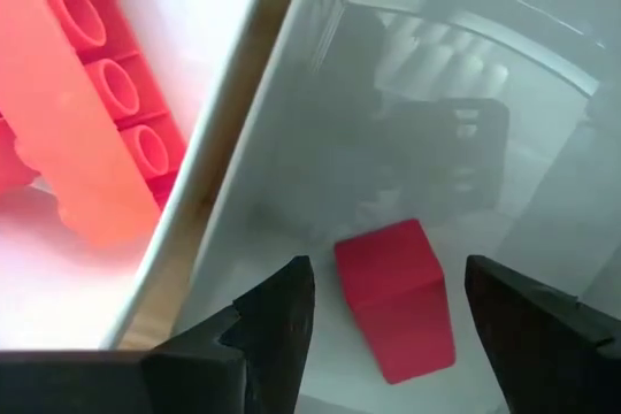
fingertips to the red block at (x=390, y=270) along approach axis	1 cm
